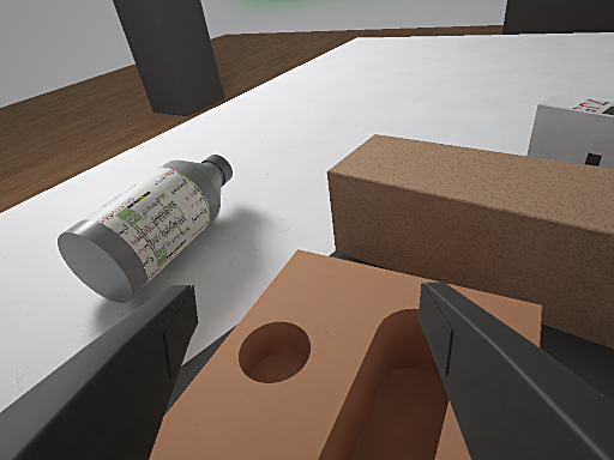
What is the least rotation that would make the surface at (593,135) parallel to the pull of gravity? 0°
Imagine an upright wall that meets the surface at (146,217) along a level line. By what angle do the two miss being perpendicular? 47°
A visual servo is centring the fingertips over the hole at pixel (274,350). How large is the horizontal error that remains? 3 centimetres
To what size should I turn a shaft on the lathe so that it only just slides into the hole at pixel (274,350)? 3 centimetres
